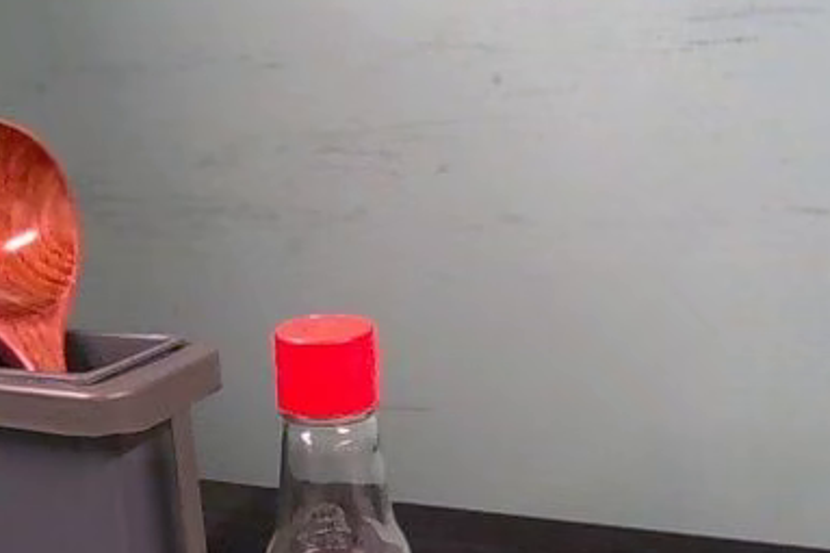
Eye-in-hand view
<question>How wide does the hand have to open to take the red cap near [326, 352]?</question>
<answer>0.027 m</answer>
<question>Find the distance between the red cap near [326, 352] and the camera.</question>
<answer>0.228 m</answer>
